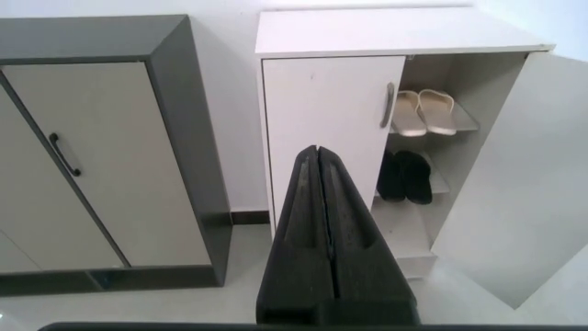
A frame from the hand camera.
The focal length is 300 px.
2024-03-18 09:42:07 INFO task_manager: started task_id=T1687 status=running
Q: Next: the surface at (467, 285) or the surface at (314, 86), which is closer to the camera?
A: Comparing the surface at (467, 285) with the surface at (314, 86), the nearer to the camera is the surface at (314, 86).
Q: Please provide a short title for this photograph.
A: Two cabinets, one standing open
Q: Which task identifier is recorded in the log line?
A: T1687
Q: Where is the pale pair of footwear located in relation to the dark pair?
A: On the shelf above it
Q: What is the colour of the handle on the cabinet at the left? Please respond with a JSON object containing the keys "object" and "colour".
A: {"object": "handle", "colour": "black"}
Q: What is the depth value of the open door @ (525, 184) in centimetres? No need to be exact.
A: The z-distance from the camera to the open door @ (525, 184) is 55 cm.
